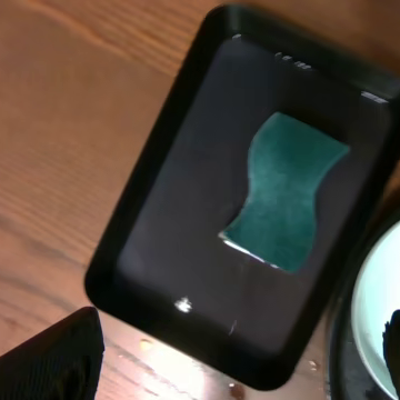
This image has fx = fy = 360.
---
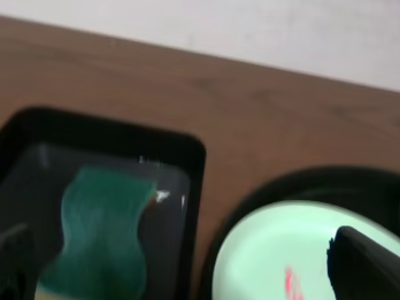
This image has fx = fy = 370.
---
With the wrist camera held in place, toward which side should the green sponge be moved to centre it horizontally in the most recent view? right
